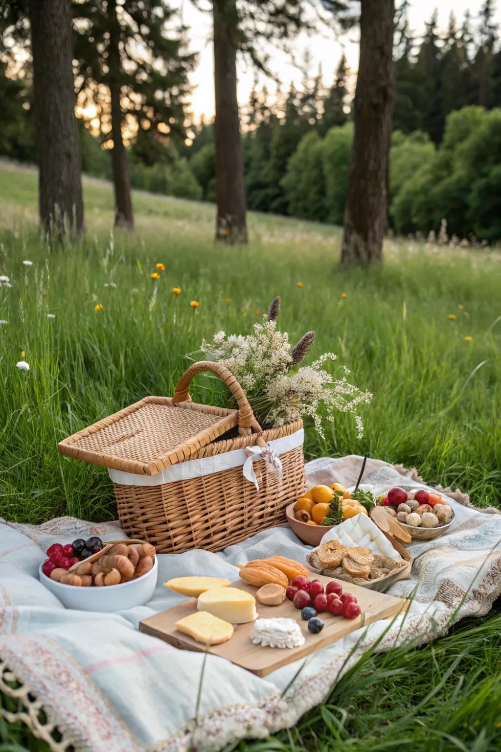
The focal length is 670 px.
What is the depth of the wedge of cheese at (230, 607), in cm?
231.8
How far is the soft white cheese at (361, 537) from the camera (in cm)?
298.4
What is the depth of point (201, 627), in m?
2.197
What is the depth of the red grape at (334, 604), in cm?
236.3
